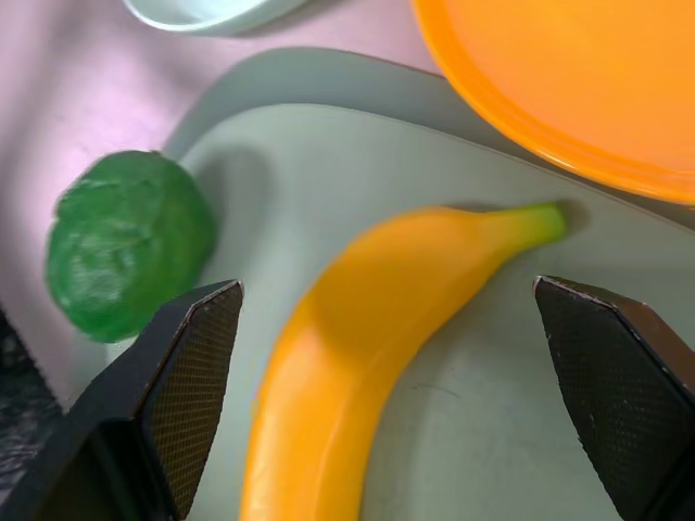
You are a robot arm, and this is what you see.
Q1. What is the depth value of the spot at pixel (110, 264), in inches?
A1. 5.5 in.

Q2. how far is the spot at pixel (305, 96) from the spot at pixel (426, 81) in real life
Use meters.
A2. 0.049 m.

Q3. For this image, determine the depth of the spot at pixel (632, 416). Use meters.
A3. 0.067 m.

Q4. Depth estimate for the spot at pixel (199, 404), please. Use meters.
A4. 0.073 m.

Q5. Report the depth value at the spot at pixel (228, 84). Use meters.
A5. 0.191 m.

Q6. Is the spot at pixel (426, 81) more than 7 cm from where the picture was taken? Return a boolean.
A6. True

